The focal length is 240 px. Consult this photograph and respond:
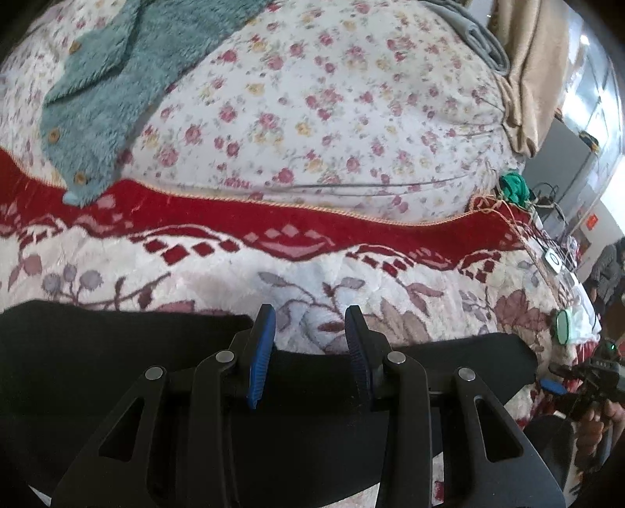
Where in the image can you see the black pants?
(98, 352)

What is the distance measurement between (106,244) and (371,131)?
44.7 cm

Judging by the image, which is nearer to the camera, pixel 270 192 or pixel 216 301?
pixel 216 301

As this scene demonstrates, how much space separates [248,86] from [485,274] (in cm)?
57.1

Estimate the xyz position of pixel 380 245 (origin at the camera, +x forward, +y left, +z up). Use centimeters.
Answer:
(37.6, -11.4, 1.7)

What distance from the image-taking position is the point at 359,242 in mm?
364

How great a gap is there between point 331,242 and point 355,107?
259 millimetres

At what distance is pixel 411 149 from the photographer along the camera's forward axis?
16.70 inches

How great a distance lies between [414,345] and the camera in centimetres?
22.4

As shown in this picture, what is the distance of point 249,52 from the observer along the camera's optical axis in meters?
0.28

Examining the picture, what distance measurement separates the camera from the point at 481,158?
479 mm

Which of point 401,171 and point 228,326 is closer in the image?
point 228,326

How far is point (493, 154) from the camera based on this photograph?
49.2 centimetres

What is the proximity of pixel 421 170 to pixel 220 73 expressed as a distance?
0.42m

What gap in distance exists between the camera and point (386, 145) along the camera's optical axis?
40.3 cm

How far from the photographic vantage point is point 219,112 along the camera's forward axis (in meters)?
0.30

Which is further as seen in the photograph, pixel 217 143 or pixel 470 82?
pixel 470 82

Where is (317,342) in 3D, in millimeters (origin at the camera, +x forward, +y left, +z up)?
(211, -8, -79)
